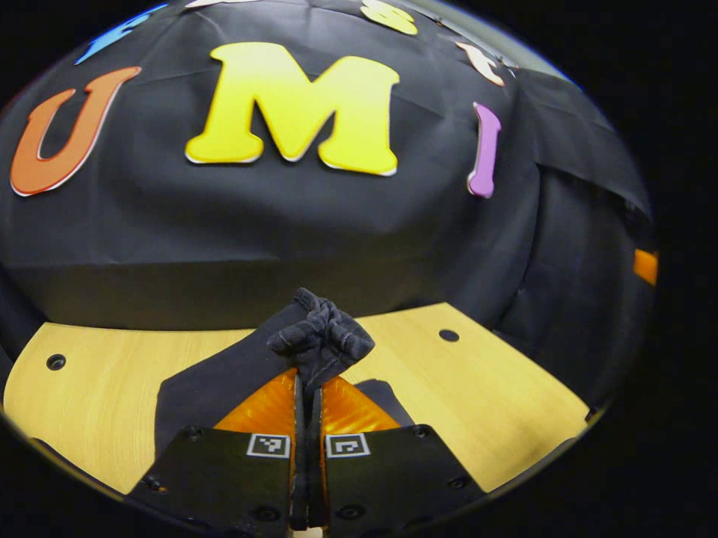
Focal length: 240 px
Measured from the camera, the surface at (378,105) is 30.6 centimeters away.
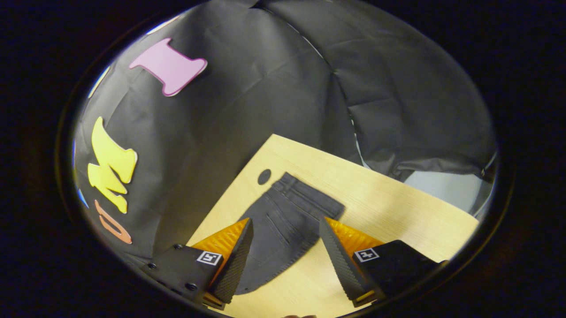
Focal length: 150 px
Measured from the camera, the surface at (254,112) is 44.8 centimeters away.
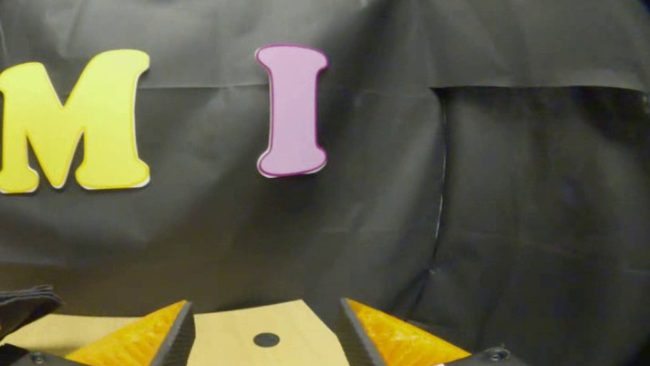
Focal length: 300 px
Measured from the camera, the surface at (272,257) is 61.9 centimeters away.
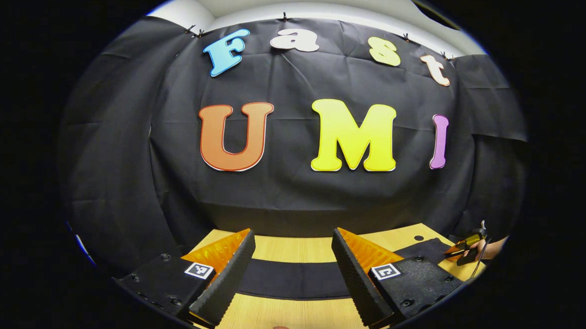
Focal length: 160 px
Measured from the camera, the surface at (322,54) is 52.9 centimeters away.
